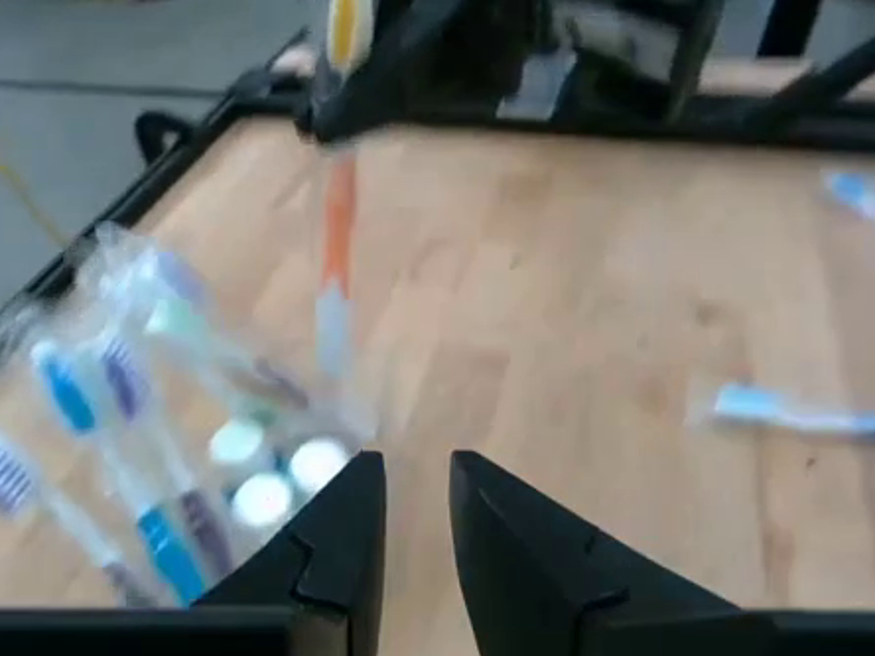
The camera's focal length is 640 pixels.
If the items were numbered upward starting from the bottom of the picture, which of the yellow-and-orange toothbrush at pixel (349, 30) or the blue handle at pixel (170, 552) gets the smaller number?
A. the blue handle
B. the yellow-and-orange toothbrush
A
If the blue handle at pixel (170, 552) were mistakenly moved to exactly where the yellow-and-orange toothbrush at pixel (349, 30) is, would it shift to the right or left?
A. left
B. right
B
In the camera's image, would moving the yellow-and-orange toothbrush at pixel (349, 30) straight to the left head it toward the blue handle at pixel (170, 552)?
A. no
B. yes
B
